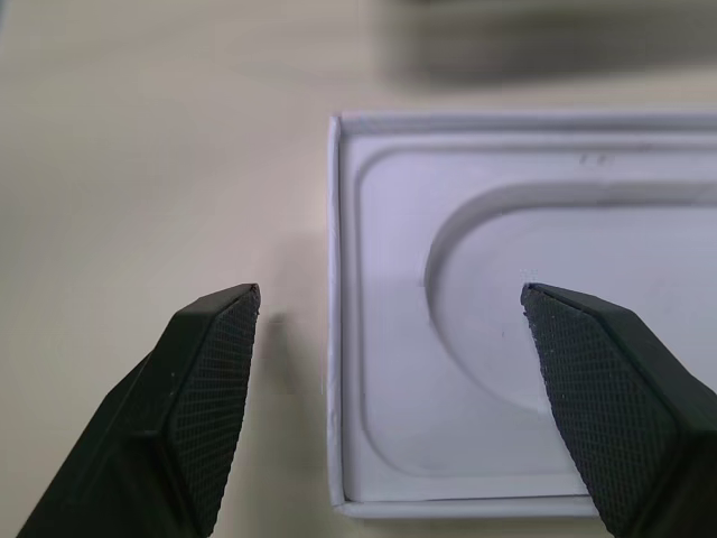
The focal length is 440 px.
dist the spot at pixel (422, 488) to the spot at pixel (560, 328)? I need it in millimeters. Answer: 41 millimeters
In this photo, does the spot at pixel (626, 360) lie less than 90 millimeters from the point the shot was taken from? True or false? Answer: True
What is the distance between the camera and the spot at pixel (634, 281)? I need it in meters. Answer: 0.111 meters
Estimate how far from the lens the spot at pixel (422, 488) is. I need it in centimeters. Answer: 8.6 centimeters
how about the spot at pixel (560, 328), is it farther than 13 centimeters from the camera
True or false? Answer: False
